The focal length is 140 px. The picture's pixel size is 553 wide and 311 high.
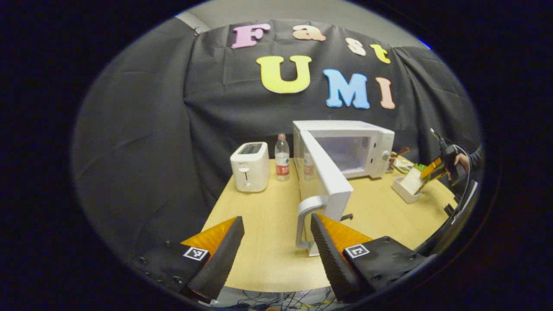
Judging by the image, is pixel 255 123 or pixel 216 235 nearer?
pixel 216 235

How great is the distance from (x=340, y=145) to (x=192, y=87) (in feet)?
3.271

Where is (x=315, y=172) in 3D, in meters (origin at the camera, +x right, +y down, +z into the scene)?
(0.069, 0.031, 0.240)

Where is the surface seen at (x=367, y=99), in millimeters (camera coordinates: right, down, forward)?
(666, -485, 773)

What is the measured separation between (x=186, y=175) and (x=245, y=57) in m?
0.914

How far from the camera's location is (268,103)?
0.752 metres

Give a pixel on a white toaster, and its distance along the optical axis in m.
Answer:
[249, 166], 0.499 m

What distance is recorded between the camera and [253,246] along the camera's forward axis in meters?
0.303

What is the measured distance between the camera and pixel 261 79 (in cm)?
69.6

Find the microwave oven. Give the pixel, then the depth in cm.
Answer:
(363, 142), 58.1 cm

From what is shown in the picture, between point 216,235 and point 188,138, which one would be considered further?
point 188,138

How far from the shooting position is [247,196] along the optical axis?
0.532 metres

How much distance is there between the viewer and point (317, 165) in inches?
9.06

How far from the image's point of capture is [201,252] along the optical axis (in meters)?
0.065

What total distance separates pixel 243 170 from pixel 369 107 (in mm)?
994

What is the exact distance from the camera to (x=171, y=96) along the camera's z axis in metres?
0.553

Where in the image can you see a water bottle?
(282, 157)

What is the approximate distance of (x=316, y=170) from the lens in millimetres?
230

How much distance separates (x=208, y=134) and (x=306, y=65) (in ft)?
2.686

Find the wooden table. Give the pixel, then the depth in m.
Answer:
(263, 242), 0.319 m

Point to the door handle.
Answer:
[305,220]

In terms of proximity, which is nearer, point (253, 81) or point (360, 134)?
point (360, 134)
